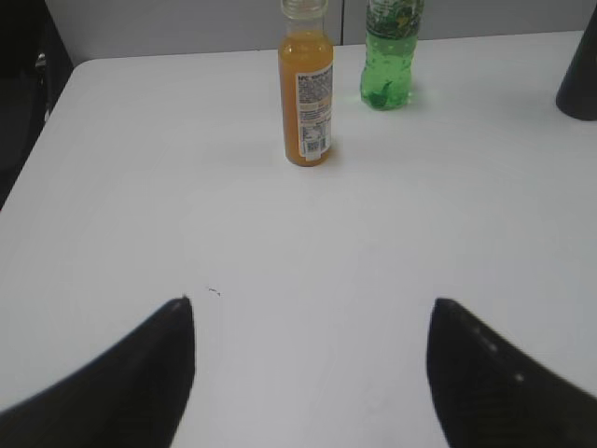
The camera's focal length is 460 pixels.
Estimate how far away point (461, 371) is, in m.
0.097
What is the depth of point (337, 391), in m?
0.340
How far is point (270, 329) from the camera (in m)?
0.375
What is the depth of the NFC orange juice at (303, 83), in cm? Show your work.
True size ≈ 5.0 cm
Opposite edges: (280, 83), (332, 83)
Apparent size = 332 − 280 = 52 px
Depth = focal length × true size / apparent size = 460 × 5.0 / 52 = 44.2 cm
